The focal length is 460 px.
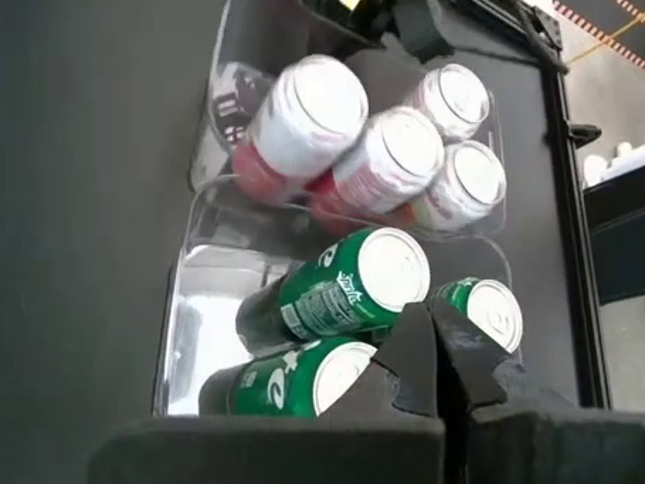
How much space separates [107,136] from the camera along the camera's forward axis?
36.2 cm

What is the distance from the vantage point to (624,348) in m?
1.889

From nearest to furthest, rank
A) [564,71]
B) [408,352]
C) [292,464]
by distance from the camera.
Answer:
[292,464], [408,352], [564,71]

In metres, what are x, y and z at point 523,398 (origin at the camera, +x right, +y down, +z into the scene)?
(0.028, 0.021, 0.061)

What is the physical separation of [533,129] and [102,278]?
0.582 metres

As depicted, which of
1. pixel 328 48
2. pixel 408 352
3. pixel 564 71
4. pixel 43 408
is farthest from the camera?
pixel 564 71

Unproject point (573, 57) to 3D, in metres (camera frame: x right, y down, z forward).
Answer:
(1.491, -1.098, 2.610)

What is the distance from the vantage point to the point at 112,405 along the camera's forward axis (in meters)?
0.310

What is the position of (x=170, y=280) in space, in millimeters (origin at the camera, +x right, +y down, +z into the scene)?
(-108, 28, 346)

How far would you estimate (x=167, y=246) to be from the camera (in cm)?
35.8

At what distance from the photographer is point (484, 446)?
0.060 meters

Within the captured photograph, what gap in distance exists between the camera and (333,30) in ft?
1.333

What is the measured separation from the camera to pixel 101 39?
384 mm

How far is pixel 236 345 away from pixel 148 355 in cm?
6.0

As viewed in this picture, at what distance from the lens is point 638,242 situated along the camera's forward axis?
1.384 metres

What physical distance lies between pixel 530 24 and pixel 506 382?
0.780 metres

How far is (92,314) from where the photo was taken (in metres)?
0.321

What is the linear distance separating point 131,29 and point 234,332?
0.859 ft

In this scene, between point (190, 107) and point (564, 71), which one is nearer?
point (190, 107)

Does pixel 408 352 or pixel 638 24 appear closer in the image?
pixel 408 352

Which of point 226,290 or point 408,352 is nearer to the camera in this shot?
point 408,352

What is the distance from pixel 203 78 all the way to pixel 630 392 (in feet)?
7.014

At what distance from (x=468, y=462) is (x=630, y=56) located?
386.8 centimetres
